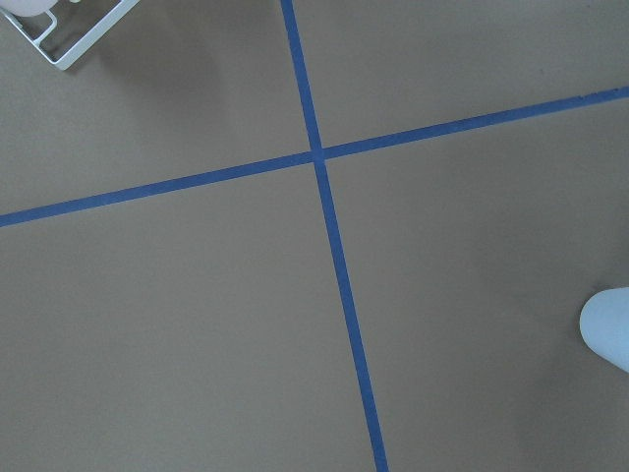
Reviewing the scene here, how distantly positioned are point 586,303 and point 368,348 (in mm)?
189

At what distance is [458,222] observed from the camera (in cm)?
39.3

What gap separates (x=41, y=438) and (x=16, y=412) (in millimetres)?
32

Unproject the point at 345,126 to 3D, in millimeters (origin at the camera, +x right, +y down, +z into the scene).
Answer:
(26, -98, 397)

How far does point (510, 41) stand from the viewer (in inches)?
15.66

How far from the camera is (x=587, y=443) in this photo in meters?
0.383

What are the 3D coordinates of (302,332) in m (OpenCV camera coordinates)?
(-0.011, 0.081, 0.391)

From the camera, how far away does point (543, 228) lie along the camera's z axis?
1.282ft

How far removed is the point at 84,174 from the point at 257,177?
15.3 cm

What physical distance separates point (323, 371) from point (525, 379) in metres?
0.171

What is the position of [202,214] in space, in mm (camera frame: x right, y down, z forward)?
(-97, -21, 397)

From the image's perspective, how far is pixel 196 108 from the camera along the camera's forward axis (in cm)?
40.0

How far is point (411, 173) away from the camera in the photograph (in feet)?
1.295

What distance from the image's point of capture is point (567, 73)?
0.396 metres

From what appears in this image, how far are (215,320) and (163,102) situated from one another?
195 mm

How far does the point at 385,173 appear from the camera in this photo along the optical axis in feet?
1.297

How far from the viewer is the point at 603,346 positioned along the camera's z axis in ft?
1.138

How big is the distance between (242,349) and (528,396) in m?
0.246
